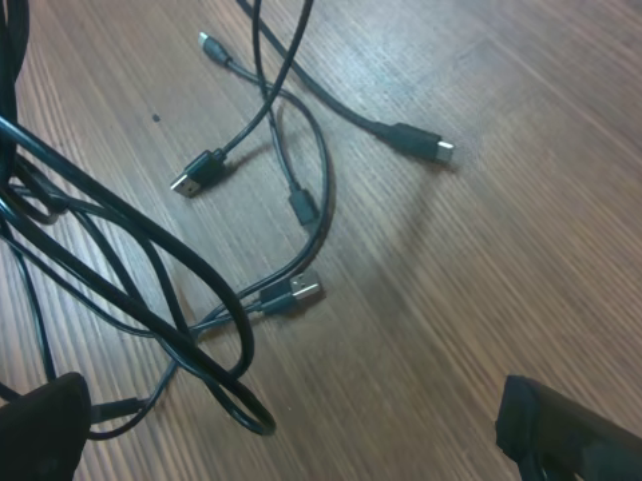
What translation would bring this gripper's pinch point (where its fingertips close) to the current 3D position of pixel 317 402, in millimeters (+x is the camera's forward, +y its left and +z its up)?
(101, -3, -39)

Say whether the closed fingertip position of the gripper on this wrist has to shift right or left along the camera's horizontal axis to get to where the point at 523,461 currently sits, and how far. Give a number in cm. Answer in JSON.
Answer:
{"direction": "right", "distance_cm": 4.6}

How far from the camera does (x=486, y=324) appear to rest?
182 millimetres

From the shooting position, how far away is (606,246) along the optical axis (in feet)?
0.57

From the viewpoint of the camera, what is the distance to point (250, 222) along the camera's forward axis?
22.6cm

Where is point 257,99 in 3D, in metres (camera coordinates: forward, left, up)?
(0.241, 0.036, 0.079)

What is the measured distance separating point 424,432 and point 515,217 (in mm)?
98

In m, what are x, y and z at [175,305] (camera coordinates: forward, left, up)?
(0.228, 0.078, -0.035)

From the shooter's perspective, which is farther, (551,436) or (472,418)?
(472,418)

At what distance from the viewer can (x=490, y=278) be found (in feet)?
0.61

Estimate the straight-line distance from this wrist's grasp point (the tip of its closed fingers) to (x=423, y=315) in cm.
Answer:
10.7

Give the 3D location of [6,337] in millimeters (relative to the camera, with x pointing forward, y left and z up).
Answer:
(262, 199, -61)

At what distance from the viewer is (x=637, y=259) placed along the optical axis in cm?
17.1

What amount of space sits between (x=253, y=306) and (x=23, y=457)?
0.14 meters

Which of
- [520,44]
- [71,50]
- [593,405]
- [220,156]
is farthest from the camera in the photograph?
[71,50]

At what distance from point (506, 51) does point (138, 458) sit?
26.9cm

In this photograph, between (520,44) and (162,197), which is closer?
(520,44)

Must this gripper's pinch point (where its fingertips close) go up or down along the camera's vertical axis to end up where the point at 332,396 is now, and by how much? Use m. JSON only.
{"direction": "down", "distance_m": 0.035}

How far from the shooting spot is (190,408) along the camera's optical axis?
0.21m

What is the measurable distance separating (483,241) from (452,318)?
0.04 meters

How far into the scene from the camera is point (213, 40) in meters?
0.26

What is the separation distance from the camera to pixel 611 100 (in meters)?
0.19

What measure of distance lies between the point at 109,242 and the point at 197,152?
76mm

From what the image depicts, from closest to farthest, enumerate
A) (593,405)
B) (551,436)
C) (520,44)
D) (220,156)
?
(551,436), (593,405), (520,44), (220,156)

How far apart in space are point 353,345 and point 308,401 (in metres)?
0.03

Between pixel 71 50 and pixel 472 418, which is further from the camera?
pixel 71 50

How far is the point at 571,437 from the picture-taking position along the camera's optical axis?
0.246ft
